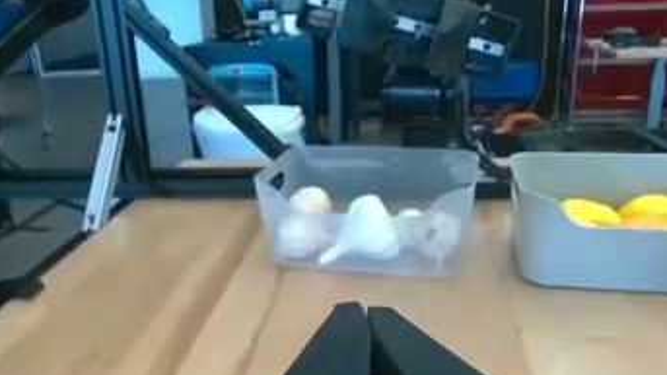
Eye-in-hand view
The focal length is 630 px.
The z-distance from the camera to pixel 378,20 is 52.0cm.
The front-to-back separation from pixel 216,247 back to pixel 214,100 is 10.8cm.
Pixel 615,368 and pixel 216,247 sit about 37.7cm from each other.
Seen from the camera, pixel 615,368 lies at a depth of 41.8cm.
